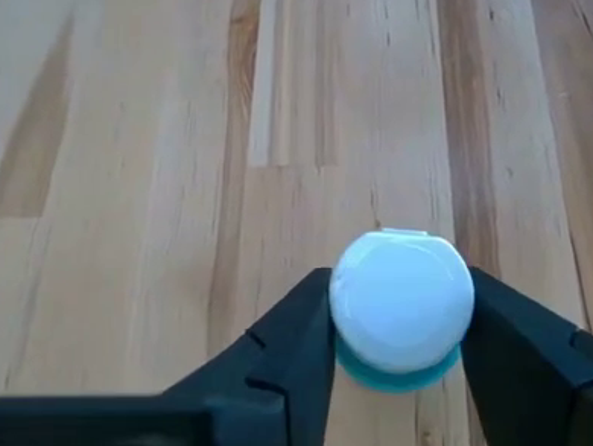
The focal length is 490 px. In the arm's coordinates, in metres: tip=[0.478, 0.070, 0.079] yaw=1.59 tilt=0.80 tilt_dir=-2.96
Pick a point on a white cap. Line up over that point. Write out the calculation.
White cap: pixel (400, 291)
Where the gripper would land: (401, 283)
Error right in the picture ≈ 0.001 m
Error up in the picture ≈ -0.006 m
Picture right, in the arm's axes = (cos(yaw), sin(yaw)) = (cos(1.59), sin(1.59)) = (-0.019, 1.000)
Picture up, in the arm's axes = (-sin(yaw), cos(yaw)) = (-1.000, -0.019)
Move = error right * picture right + error up * picture up = 0.001 * (-0.019, 1.000) + (-0.006) * (-1.000, -0.019) = (0.006, 0.001) m
Goal = tip + move = (0.478, 0.070) + (0.006, 0.001) = (0.484, 0.071) m
Length of the move = sqrt(0.006^2 + 0.001^2) = 0.006 m
Lined up already (within 0.02 m)? 0.006 < 0.02, so yes
